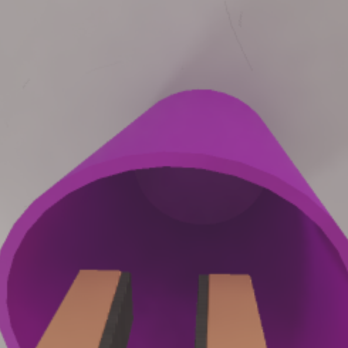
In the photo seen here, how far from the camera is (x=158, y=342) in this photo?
15.0 cm

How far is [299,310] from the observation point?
0.135 meters

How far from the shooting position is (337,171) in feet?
0.622

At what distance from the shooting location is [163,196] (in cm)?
19.8

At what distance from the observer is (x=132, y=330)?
0.150m

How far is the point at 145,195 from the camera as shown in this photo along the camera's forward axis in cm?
19.9

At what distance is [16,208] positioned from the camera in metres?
0.212

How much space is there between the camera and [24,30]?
181 mm
